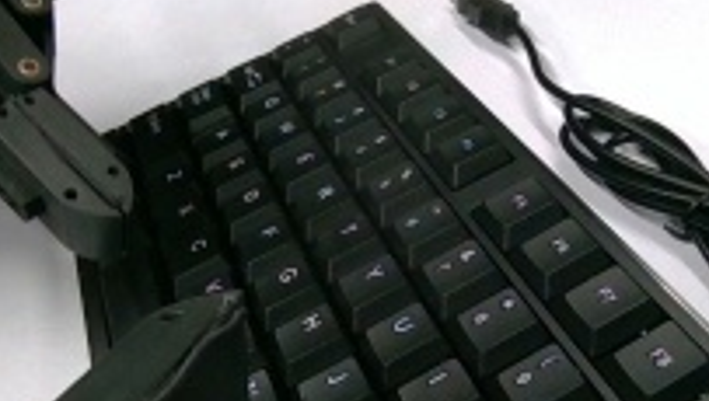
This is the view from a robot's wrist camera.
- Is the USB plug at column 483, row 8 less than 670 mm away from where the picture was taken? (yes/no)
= Yes.
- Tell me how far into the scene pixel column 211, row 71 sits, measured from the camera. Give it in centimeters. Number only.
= 32.9
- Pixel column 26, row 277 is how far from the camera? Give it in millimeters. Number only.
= 262
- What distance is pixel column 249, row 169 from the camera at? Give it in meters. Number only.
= 0.237
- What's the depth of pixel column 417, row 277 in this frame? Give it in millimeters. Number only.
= 184
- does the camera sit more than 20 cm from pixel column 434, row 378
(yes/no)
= No.
